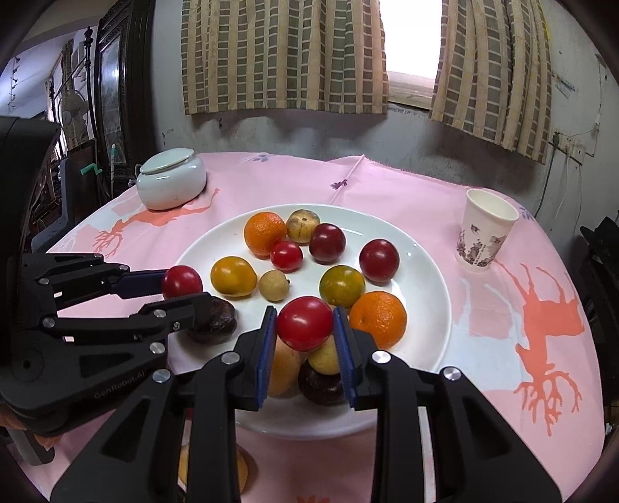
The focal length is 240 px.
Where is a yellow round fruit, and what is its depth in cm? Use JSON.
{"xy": [233, 276], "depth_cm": 19.7}
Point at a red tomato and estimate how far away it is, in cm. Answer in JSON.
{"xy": [306, 320], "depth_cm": 11.0}
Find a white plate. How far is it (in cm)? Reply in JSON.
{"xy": [418, 283], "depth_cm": 21.1}
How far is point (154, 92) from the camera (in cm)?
95.4
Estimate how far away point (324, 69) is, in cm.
60.8
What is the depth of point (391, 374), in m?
0.065
